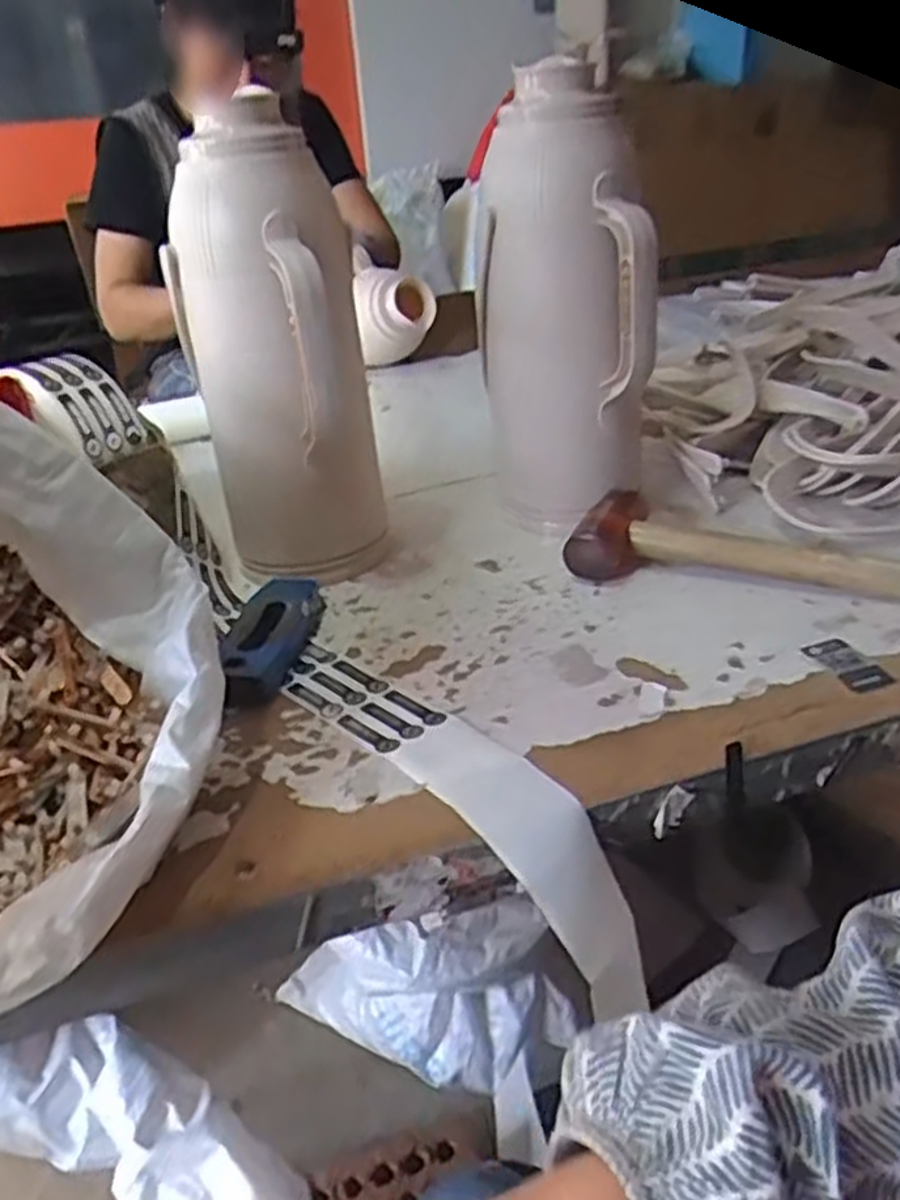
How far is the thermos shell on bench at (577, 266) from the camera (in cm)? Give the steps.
Edges: (564, 54), (564, 533)
Physical size: about 38.8 cm
Size in pixels = 533 - 54 = 479 px
Focal length: about 920 px
Distance = focal length * physical size / size in pixels = 920 * 38.8 / 479 = 74.5 cm
